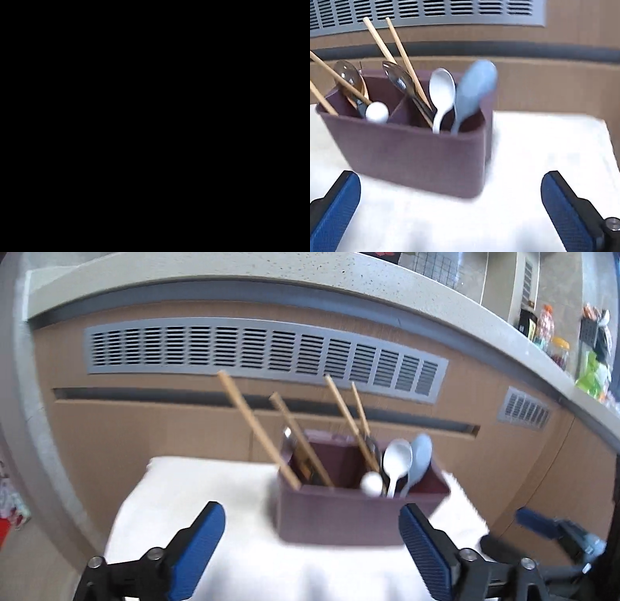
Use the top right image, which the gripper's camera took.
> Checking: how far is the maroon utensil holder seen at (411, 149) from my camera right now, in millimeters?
~222 millimeters.
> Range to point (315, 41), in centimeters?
~36.8 centimeters.
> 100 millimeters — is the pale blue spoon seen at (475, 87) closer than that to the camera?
No.
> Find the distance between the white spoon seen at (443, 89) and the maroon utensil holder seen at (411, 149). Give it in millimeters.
~72 millimeters.
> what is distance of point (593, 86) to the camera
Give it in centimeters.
~33.5 centimeters.
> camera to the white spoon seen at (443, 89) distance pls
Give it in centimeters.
~25.2 centimeters.
